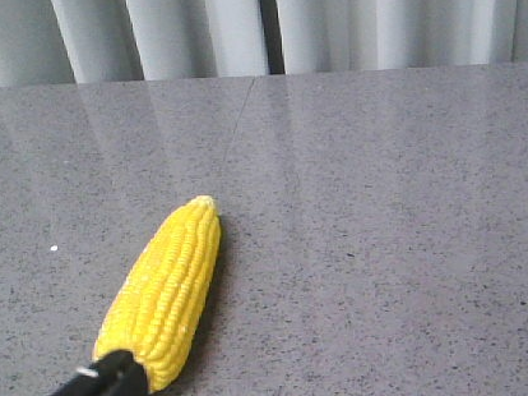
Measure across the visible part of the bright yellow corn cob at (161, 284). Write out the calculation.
Actual span ~ 4.8 cm
Opposite edges: (132, 270), (202, 305)
Span in the image = sqrt((202 - 132)**2 + (305 - 270)**2) = 78 px
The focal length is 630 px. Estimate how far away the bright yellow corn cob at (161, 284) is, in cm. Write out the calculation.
Distance = focal length * actual span / span in the image = 630 * 4.8 / 78 = 38.8 cm
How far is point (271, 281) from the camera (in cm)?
44.1
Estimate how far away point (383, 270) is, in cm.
44.2
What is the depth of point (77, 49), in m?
0.758
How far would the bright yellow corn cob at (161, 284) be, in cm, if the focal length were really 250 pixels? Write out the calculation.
Distance = focal length * actual span / span in the image = 250 * 4.8 / 78 = 15.4 cm
